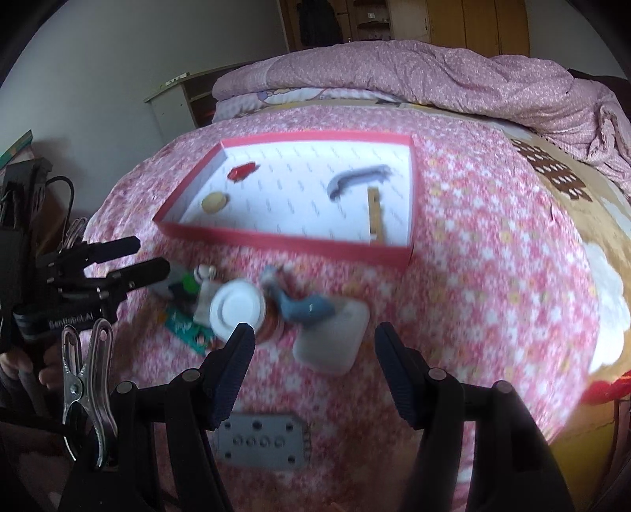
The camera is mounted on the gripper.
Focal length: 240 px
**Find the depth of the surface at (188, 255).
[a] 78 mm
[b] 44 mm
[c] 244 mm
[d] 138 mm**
c

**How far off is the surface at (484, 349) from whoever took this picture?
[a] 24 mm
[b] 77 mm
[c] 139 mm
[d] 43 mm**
c

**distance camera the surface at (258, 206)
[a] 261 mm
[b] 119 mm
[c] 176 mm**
a

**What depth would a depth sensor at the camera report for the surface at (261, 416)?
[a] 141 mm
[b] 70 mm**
a

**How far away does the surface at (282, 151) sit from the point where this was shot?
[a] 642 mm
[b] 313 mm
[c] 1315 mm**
b

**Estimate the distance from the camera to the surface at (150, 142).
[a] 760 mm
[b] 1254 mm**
b

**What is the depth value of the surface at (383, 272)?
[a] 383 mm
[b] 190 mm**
b

